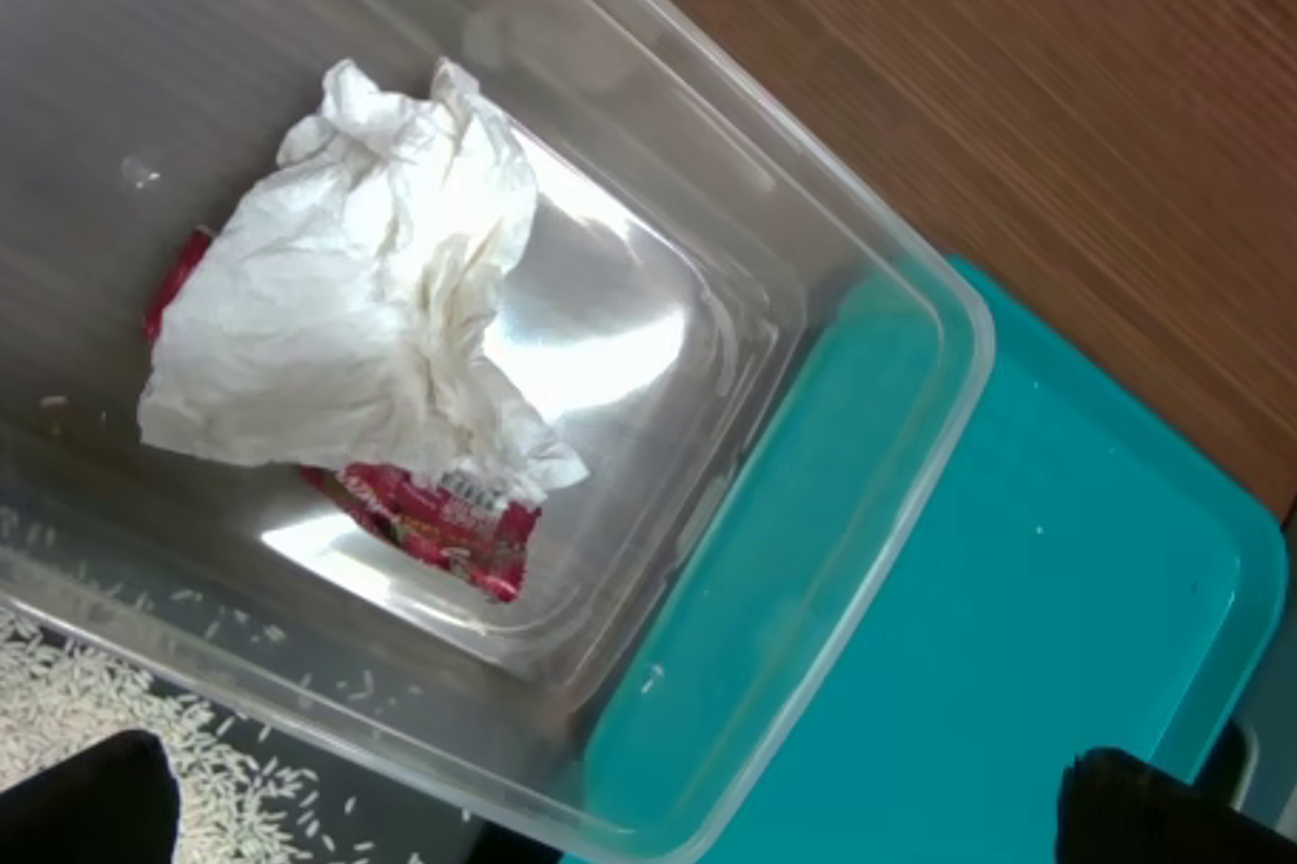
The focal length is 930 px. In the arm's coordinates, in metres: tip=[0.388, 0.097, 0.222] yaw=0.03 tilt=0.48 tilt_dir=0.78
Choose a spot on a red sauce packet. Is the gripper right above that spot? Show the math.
Red sauce packet: pixel (463, 528)
Spot straight below the gripper: (393, 489)
Error right in the picture ~ 0.021 m
Error up in the picture ~ -0.014 m
Picture right, in the arm's axes = (cos(yaw), sin(yaw)) = (cos(0.03), sin(0.03)) = (1.000, 0.030)
Picture up, in the arm's axes = (-sin(yaw), cos(yaw)) = (-0.030, 1.000)
Move = error right * picture right + error up * picture up = 0.021 * (1.000, 0.030) + (-0.014) * (-0.030, 1.000) = (0.021, -0.013) m
Goal = tip + move = (0.388, 0.097) + (0.021, -0.013) = (0.409, 0.084) m
Distance to move = sqrt(0.021**2 + (-0.013)**2) = 0.025 m
Lined up (within 0.02 m)? 0.025 >= 0.02, so no
